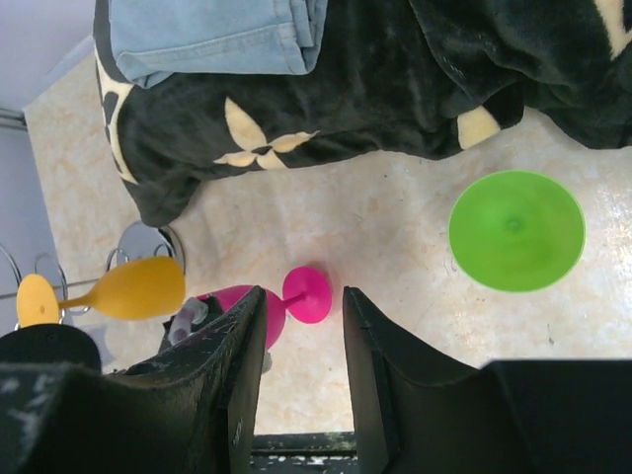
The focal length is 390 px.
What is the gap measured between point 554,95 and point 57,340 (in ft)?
1.290

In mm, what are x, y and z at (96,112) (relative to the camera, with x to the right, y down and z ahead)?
(-400, -234, 699)

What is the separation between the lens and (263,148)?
0.434 m

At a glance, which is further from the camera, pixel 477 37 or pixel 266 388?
pixel 266 388

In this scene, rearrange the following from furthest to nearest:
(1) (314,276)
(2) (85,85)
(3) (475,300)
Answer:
(2) (85,85), (1) (314,276), (3) (475,300)

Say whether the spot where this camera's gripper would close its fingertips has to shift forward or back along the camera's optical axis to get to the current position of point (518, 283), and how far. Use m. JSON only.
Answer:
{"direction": "forward", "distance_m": 0.109}

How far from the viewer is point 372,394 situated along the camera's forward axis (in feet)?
0.266

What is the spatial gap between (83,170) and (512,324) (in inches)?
29.81

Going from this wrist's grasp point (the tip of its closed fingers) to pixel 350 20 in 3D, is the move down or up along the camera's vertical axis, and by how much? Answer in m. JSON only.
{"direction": "up", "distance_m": 0.185}

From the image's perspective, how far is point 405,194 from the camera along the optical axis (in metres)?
0.453

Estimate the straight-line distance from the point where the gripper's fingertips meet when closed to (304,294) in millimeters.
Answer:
368

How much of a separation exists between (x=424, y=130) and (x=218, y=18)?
197mm

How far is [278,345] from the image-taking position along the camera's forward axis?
1.813 feet

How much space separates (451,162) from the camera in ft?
1.401

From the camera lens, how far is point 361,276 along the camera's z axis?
0.486 metres

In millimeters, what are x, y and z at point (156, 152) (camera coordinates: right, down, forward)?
(-183, -101, 443)

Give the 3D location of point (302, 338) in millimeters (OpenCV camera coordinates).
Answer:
(-18, 135, 533)

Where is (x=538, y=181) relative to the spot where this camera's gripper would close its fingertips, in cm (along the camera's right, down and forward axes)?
(14.9, -5.9, 10.2)

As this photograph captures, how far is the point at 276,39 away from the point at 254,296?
0.730 ft

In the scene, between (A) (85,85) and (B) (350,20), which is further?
(A) (85,85)

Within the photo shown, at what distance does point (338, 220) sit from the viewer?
49.5cm

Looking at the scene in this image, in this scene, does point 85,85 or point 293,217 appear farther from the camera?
point 85,85

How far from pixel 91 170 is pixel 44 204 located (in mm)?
221

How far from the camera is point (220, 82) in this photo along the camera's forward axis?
1.138 feet

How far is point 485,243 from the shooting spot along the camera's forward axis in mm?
274

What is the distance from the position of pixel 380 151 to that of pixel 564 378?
449 millimetres

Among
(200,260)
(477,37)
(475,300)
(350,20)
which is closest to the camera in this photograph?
(477,37)
